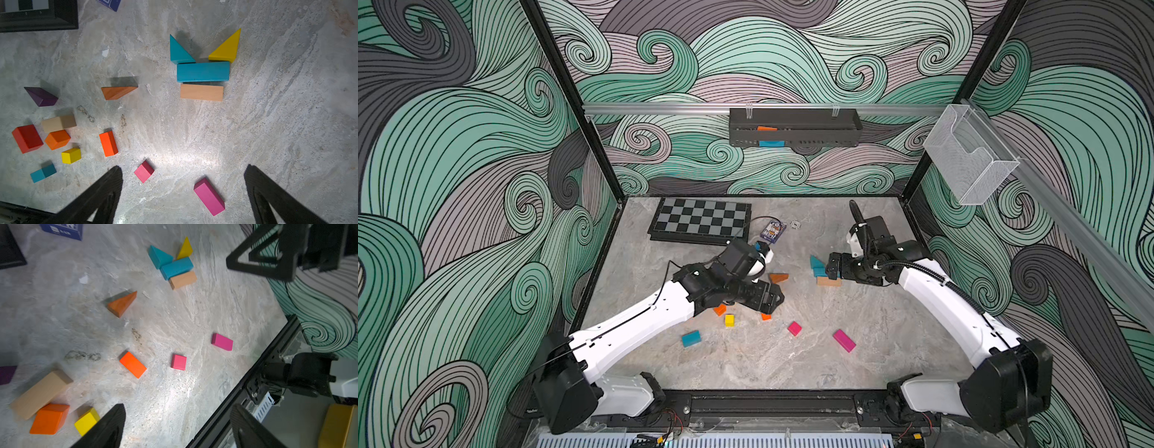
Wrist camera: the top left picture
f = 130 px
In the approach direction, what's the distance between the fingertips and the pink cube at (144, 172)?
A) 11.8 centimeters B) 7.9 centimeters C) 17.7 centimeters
A) 11.8 centimeters

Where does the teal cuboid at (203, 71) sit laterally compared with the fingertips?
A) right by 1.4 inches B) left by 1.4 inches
A) right by 1.4 inches

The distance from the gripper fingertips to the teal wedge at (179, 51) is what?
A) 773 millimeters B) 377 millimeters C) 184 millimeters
C) 184 millimeters

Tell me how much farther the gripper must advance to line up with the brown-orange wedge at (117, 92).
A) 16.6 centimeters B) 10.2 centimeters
A) 16.6 centimeters

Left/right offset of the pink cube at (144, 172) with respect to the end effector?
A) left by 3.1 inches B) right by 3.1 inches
A) left by 3.1 inches

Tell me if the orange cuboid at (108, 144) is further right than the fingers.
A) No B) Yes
A) No

